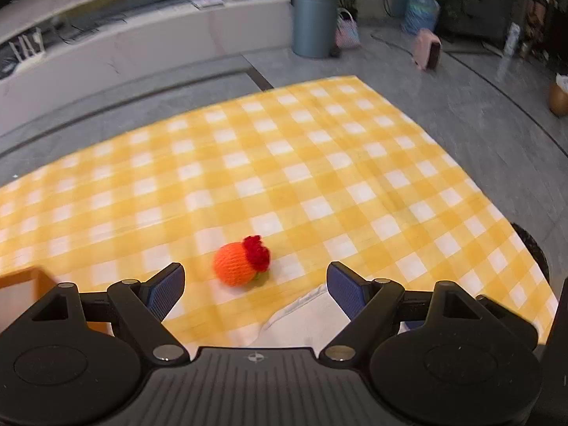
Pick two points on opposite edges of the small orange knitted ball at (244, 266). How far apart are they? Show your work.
Real span: about 3.9 cm
Endpoints: (229, 243), (253, 280)
Apparent span = sqrt((253 - 229)^2 + (280 - 243)^2) = 44 px
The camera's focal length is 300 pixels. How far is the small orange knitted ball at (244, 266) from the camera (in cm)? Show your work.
Distance from the camera = focal length * real span / apparent span = 300 * 3.9 / 44 = 26.6 cm
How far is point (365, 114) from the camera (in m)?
0.424
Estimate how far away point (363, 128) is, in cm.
40.0
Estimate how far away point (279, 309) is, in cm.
24.6
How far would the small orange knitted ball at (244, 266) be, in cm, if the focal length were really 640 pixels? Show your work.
Distance from the camera = focal length * real span / apparent span = 640 * 3.9 / 44 = 56.7 cm
